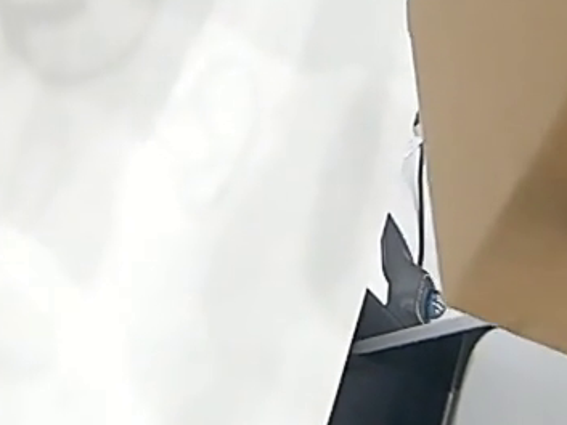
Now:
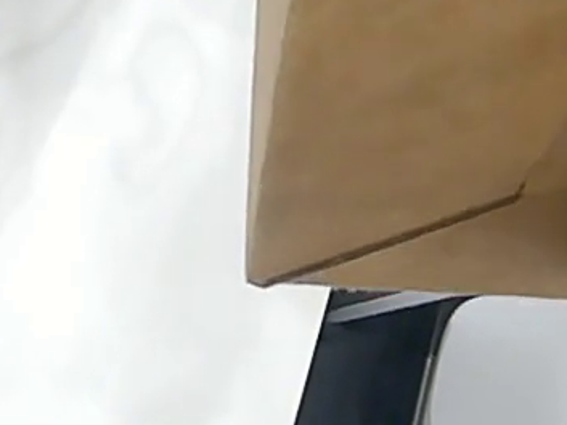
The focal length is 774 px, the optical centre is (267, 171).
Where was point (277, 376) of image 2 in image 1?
[306, 394]
